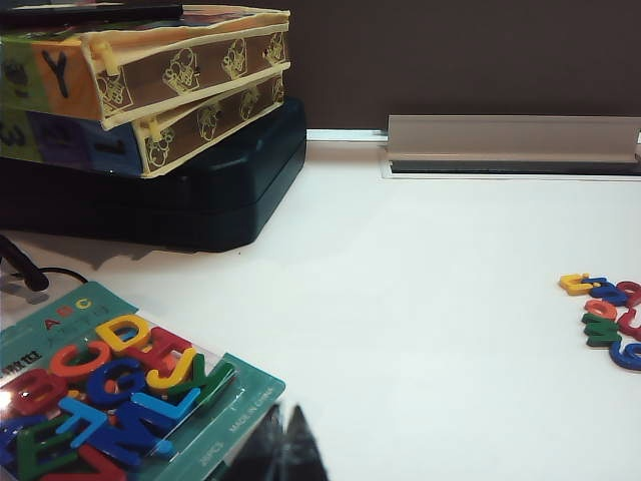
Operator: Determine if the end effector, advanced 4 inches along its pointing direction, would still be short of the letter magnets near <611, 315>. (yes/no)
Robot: yes
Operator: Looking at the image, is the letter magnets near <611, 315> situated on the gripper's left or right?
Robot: right
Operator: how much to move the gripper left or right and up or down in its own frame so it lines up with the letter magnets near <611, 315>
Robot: 8.8 inches to the right and 5.5 inches down
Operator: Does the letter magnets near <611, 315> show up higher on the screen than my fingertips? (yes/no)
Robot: yes
